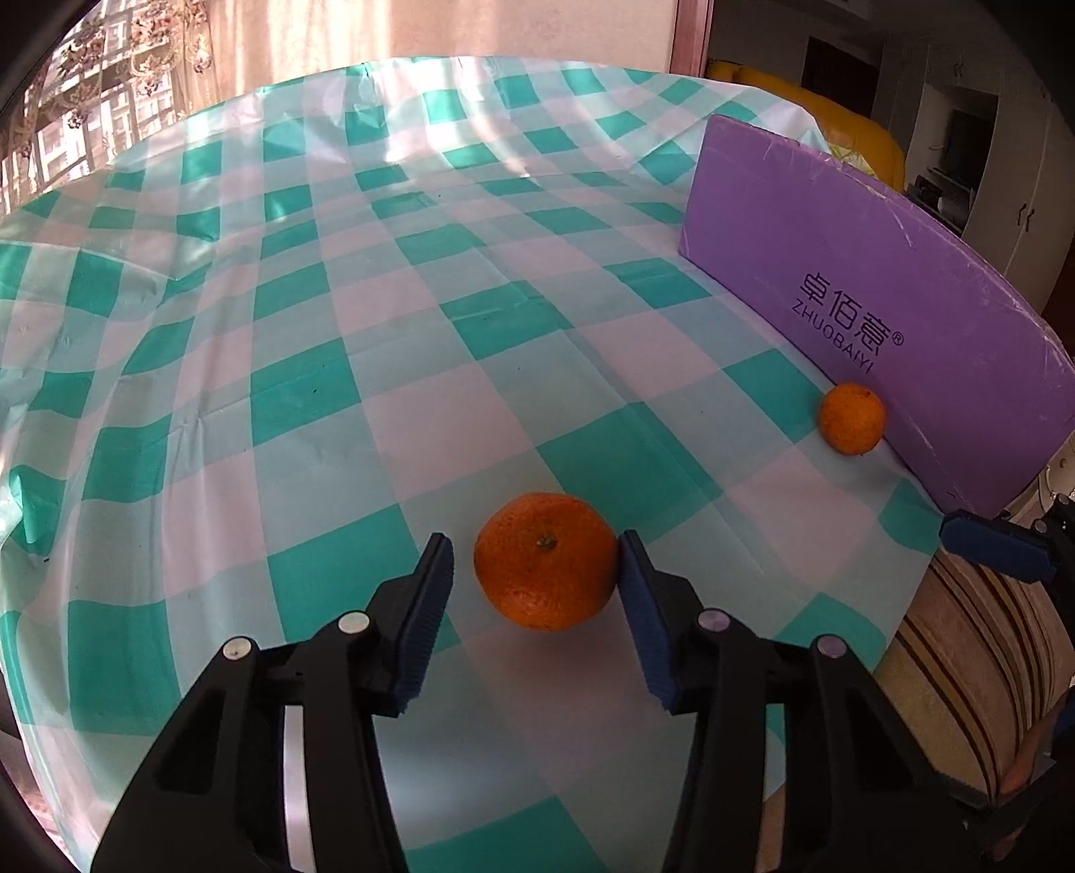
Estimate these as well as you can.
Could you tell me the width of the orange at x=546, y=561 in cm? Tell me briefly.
Something like 4 centimeters.
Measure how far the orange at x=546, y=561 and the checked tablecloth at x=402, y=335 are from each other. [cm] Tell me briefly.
Estimated: 15 centimeters.
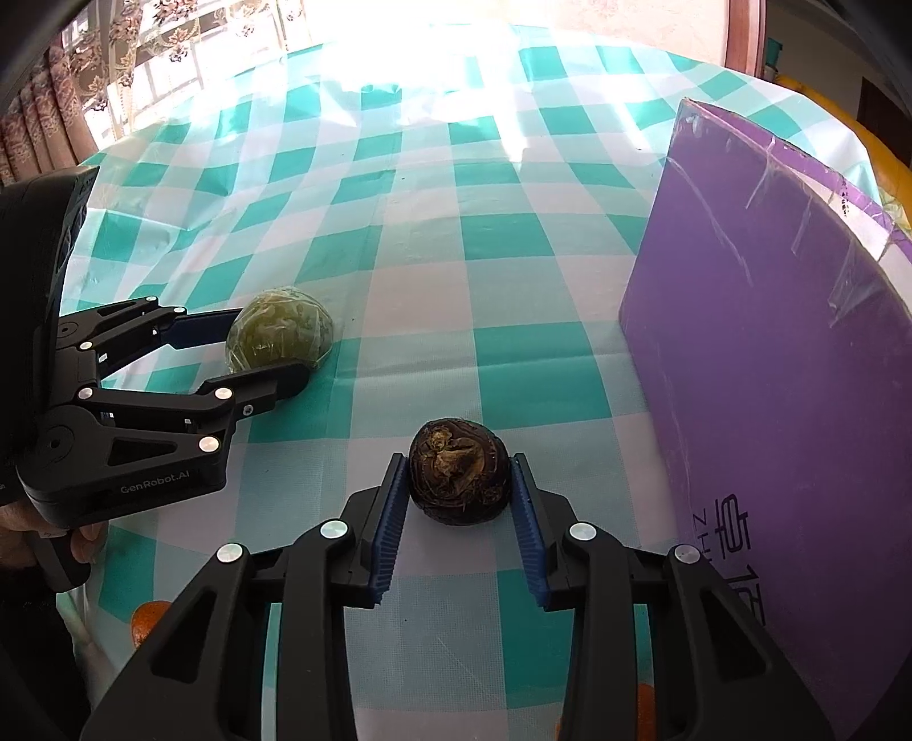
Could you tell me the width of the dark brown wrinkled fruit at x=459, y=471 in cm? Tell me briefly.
Something like 3 centimeters.
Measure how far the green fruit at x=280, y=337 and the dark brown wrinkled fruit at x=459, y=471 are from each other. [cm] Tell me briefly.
Estimated: 10 centimeters.
